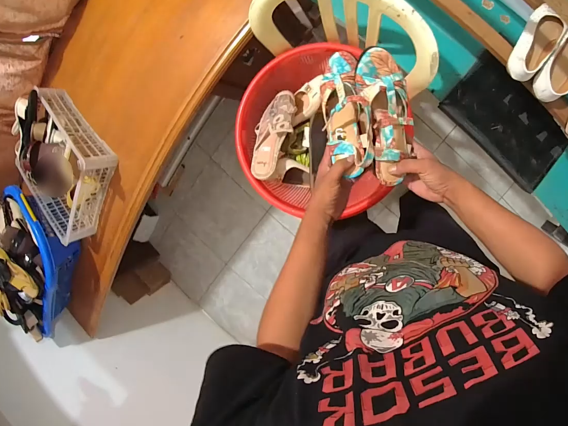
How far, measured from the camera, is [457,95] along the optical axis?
83.2 cm

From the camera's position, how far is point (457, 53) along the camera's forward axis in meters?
0.630

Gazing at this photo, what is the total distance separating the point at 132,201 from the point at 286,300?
62.1 centimetres

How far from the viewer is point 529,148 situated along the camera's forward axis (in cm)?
80.5

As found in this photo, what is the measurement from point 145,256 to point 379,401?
1849 mm

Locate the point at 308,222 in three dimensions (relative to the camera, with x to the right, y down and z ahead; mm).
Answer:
(40, 15, 517)

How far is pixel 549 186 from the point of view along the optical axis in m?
0.639

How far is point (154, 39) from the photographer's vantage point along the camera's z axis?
712mm

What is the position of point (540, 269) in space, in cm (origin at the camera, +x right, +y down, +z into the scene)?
(34.1, 9.2, 32.6)

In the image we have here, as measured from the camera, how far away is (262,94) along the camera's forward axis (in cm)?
81.1

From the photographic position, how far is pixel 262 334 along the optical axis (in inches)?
18.04

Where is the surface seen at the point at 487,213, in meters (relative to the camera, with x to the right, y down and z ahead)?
(0.299, 0.008, 0.402)

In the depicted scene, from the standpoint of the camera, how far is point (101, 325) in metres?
1.196

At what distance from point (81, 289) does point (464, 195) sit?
51.12 inches

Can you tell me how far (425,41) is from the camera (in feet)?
1.589
